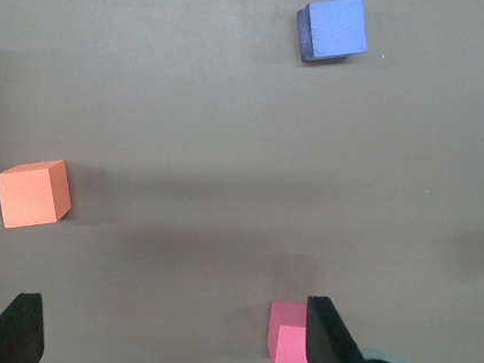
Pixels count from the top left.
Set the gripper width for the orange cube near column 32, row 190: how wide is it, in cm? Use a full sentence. The orange cube near column 32, row 190 is roughly 7.8 cm across.
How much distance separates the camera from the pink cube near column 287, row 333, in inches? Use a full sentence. The distance from the camera to the pink cube near column 287, row 333 is 20.3 in.
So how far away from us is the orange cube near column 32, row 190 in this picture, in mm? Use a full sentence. In camera coordinates, the orange cube near column 32, row 190 has a depth of 493 mm.
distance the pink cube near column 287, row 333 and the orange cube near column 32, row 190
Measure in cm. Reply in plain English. Straight-line distance, the pink cube near column 287, row 333 to the orange cube near column 32, row 190: 33.2 cm.
